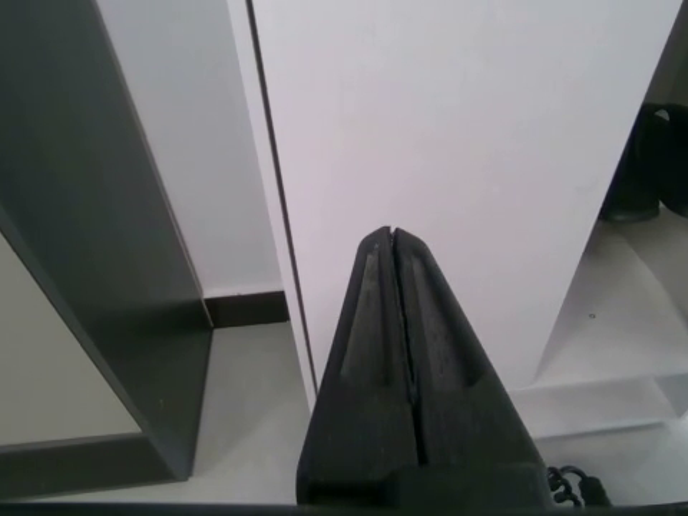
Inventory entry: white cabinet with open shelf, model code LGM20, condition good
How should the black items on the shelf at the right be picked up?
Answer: Reach in from the open side of the shelf and grasp them gently, without bumping the panel beside them.
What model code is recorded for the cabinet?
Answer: The recorded model code is LGM20.
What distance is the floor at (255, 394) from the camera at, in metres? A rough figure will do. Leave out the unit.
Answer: 0.71
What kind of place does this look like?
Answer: It looks like an indoor space with plain furniture panels standing on a pale floor.
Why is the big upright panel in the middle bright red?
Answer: It isn't red; it's white.
